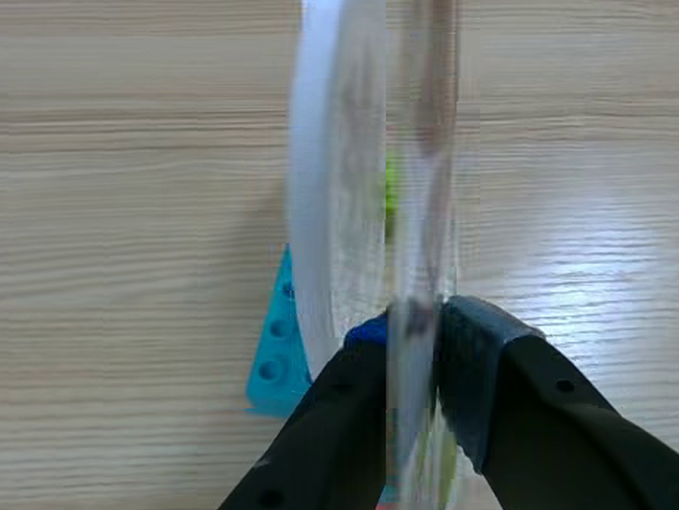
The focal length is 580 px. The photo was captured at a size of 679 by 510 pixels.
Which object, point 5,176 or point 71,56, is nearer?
point 5,176

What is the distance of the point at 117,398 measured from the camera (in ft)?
0.714

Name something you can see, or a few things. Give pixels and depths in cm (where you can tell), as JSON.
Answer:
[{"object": "cyan brick", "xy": [277, 342], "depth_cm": 20.5}, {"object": "white card", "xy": [333, 159]}, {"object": "thin clear card", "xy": [421, 115]}]

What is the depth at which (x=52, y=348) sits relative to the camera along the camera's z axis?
0.755 ft

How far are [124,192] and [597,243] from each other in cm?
21.3

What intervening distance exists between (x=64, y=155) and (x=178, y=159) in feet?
0.177

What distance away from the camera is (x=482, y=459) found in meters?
0.107

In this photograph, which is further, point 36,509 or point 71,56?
point 71,56

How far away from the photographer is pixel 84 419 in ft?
0.701

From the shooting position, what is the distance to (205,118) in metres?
0.297

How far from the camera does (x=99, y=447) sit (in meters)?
0.208

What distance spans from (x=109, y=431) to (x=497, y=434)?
0.159 meters

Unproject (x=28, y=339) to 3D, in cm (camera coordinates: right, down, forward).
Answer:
(-12.0, 3.3, 23.3)

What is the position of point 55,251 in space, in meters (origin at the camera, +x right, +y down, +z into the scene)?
(-0.119, -0.001, 0.256)

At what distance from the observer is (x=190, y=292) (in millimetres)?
242

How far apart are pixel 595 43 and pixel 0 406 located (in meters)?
0.336

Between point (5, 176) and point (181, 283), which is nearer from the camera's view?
point (181, 283)

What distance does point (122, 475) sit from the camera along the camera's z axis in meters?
0.202
